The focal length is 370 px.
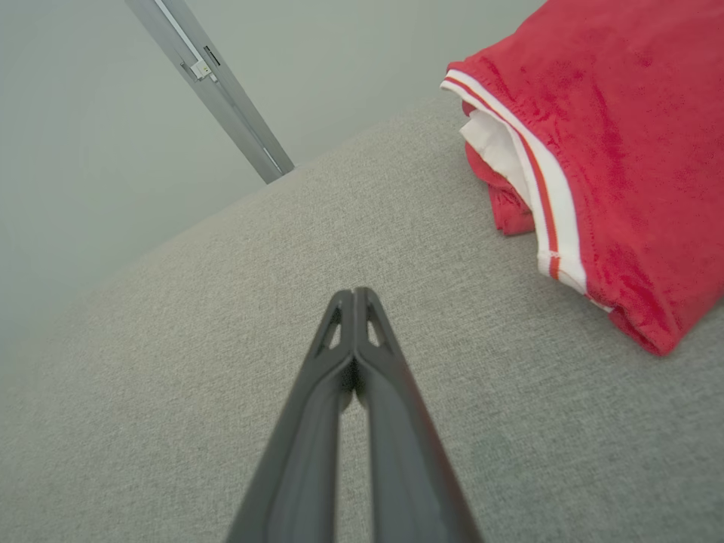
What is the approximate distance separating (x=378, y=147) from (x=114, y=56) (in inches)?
22.39

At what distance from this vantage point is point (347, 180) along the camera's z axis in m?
0.33

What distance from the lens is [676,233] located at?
142 mm

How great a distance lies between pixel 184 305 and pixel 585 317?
0.29 m

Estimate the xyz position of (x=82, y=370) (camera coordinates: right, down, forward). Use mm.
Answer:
(-258, 92, 326)

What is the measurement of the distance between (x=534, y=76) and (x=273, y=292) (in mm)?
207

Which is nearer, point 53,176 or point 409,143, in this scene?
point 409,143

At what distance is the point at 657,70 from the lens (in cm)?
16.4

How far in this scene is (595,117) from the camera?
0.18 metres

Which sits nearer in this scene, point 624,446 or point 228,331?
point 624,446

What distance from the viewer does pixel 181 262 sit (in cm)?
38.7

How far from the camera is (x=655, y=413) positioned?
0.440 feet

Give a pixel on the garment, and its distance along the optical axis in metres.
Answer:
(651, 151), 0.157 metres

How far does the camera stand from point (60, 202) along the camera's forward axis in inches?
29.52

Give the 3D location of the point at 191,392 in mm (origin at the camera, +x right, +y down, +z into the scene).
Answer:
(-111, 80, 238)

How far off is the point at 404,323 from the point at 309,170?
252 millimetres

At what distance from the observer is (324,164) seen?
0.39m

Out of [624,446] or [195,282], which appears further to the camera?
[195,282]
